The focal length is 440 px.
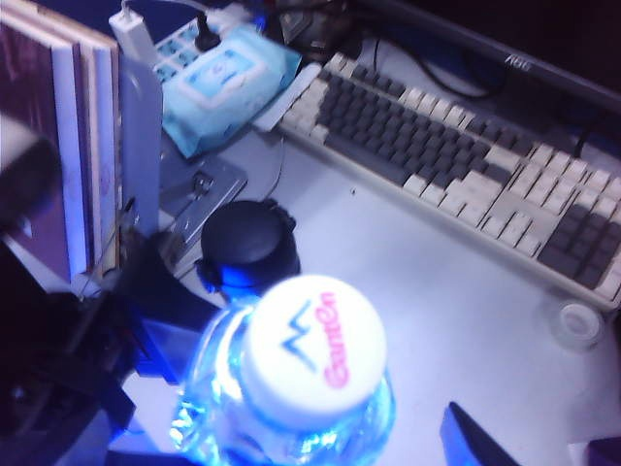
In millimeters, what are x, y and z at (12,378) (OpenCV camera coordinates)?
(-102, 49, 149)

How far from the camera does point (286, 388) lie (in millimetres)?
113

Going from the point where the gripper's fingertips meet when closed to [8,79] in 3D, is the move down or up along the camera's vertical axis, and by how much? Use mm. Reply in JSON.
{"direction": "up", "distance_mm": 154}

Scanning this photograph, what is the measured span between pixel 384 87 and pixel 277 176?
18.2cm

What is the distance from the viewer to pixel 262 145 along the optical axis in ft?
2.011

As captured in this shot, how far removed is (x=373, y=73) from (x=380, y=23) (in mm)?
148

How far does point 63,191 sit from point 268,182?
0.854 feet

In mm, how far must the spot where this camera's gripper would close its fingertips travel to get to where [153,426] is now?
402

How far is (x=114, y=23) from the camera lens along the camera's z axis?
601 millimetres

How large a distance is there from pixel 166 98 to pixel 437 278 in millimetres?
423

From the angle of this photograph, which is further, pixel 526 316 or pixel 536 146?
pixel 536 146

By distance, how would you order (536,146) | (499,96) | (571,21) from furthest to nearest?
(499,96), (536,146), (571,21)

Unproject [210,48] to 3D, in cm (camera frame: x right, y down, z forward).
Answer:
(-15.5, -26.9, 64.9)

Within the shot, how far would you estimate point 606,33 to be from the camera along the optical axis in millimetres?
339

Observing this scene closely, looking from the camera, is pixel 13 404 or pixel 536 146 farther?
pixel 536 146

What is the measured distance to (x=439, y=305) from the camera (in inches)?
18.85

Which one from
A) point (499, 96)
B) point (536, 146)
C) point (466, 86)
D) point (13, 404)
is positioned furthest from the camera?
point (466, 86)

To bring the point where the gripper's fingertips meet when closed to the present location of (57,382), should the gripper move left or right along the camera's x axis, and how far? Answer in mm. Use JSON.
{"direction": "left", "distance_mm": 78}

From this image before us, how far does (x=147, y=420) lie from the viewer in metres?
0.439

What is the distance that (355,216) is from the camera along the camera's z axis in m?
0.545

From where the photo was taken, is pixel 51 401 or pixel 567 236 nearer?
pixel 51 401

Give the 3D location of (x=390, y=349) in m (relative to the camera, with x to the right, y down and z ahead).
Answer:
(0.077, 0.123, 0.458)

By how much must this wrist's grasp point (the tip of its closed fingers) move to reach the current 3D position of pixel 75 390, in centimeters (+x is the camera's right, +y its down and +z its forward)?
(-7.5, 1.8, 5.8)

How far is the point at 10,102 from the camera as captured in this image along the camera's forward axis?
35.0 centimetres

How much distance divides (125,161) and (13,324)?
0.243 m

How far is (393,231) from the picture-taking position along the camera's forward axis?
0.531m

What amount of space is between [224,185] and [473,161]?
1.012ft
